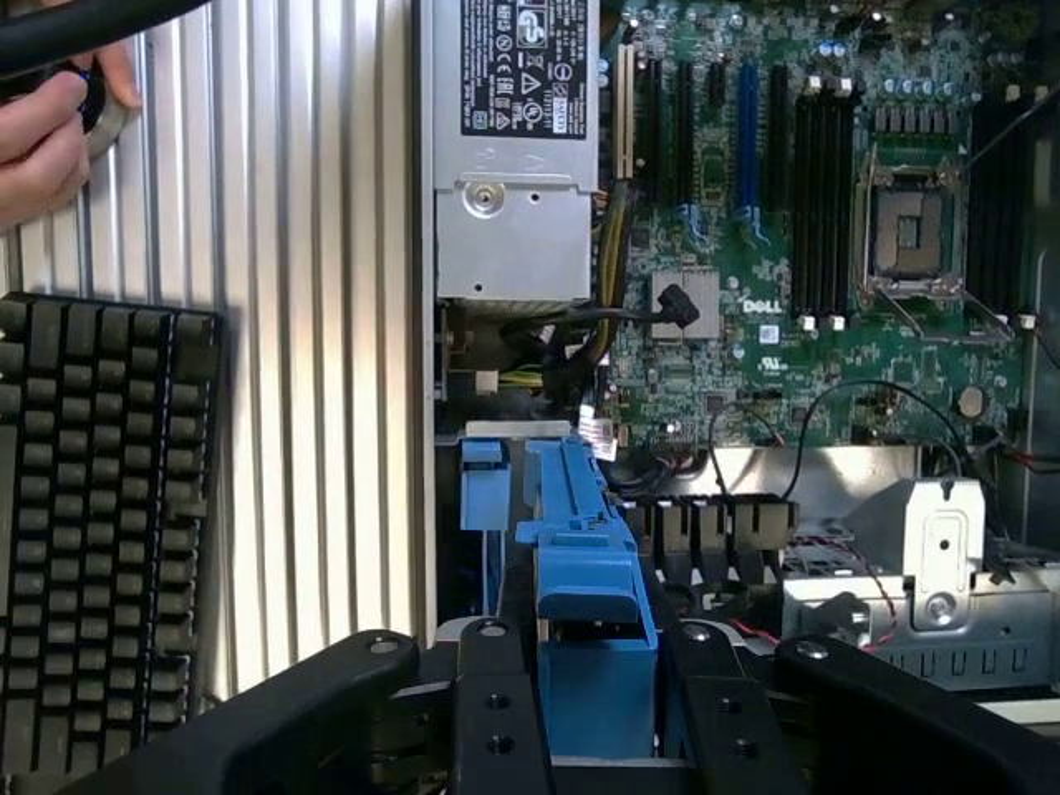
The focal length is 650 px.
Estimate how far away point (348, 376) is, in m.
0.427
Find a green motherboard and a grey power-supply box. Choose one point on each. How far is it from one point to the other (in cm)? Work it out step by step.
Green motherboard: pixel (906, 322), depth ≈ 40.5 cm
Grey power-supply box: pixel (517, 78), depth ≈ 25.7 cm
Difference across the image ≈ 25.3 cm
Depth difference = 40.5 - 25.7 = 14.8 cm
Straight-line distance = √(difference across the image² + depth difference²) = √(25.3² + 14.8²) = 29.3 cm
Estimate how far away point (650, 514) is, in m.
0.356
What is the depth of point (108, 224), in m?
0.406
